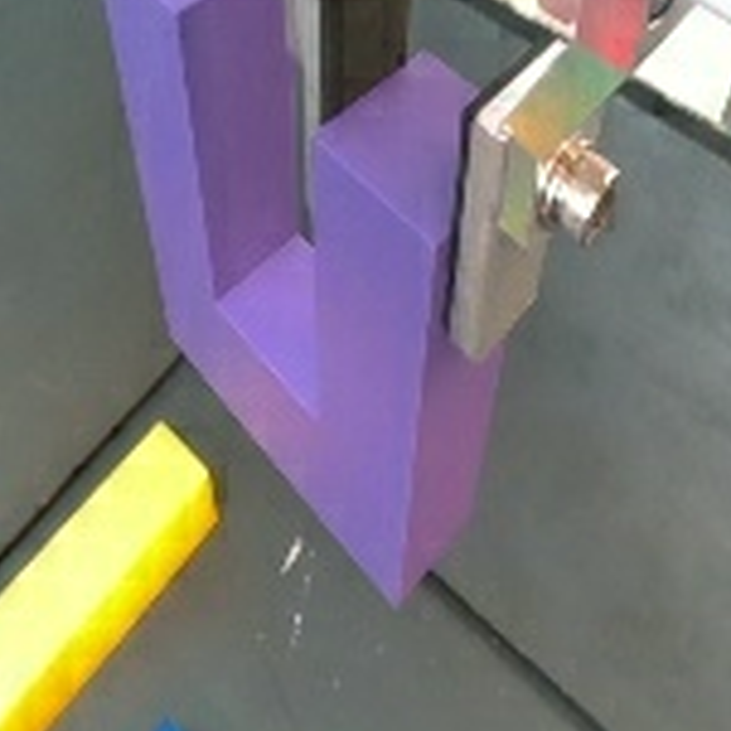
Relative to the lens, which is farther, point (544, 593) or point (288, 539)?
point (288, 539)

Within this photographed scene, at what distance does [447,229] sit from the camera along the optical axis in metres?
0.132

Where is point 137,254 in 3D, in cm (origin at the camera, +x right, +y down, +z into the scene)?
(-13.3, -4.9, 44.6)

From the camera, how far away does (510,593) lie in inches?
14.78

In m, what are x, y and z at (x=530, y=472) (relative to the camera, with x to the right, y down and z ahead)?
(0.081, 0.039, 0.372)

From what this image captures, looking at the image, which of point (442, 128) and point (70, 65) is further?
point (70, 65)

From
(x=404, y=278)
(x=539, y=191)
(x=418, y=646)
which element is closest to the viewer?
(x=539, y=191)

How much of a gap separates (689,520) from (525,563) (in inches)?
3.07

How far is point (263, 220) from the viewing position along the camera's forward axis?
0.695 ft

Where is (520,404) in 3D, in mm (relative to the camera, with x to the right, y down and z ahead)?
(76, 14, 373)

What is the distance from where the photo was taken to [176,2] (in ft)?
0.537

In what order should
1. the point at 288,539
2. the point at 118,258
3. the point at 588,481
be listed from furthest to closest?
the point at 118,258
the point at 288,539
the point at 588,481

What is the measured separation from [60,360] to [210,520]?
10.6 cm

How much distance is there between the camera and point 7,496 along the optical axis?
1.307ft

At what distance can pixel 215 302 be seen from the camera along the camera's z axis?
0.211m

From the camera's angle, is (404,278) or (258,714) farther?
(258,714)

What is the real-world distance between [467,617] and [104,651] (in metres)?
0.183

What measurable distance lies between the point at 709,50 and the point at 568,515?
0.561ft

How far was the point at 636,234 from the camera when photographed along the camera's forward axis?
1.135 ft

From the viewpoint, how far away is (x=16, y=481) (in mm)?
401

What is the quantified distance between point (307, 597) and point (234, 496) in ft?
0.205

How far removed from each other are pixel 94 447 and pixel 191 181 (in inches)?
10.84

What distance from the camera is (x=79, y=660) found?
1.171 feet
